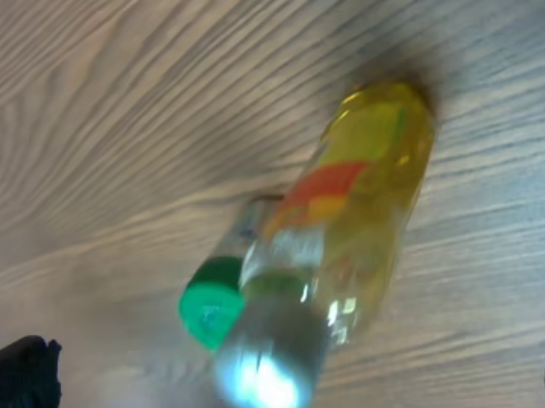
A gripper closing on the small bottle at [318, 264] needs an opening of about 47 mm.
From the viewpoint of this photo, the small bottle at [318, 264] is 153 mm away.
